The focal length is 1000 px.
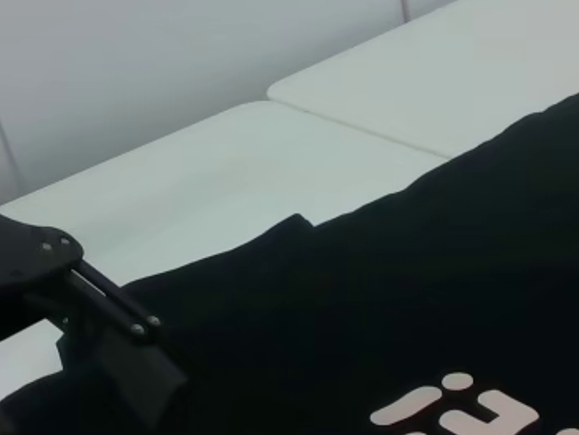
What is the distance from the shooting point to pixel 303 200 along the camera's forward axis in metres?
0.663

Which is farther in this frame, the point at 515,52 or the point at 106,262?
the point at 515,52

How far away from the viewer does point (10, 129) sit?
0.783 meters

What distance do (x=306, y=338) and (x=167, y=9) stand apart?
0.403m

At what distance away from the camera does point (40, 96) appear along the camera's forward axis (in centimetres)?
78.9

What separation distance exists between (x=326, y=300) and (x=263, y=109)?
0.323 m

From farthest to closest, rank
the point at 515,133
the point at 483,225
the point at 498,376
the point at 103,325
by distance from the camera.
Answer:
the point at 515,133
the point at 483,225
the point at 498,376
the point at 103,325

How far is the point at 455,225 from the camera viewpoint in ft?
1.922

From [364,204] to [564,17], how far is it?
32.4 cm

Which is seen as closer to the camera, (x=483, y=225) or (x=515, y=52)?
(x=483, y=225)

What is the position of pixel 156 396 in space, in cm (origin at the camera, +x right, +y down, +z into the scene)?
(-4.2, 5.6, 31.2)

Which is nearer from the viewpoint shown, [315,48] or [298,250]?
[298,250]

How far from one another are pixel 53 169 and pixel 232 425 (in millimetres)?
407

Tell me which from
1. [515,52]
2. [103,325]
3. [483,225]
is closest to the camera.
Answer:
[103,325]

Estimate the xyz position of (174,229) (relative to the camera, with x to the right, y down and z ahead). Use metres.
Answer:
(-0.077, 0.008, 0.671)

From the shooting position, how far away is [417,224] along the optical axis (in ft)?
1.961

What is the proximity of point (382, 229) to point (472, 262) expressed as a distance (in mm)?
72

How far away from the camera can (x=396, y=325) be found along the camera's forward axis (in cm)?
51.0

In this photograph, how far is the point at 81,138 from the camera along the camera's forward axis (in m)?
0.818

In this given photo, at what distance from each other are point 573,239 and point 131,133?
1.364 feet

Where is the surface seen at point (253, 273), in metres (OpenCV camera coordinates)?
(-0.021, 0.033, 0.587)

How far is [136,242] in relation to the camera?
0.665 metres

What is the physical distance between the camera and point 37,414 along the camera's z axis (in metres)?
0.491
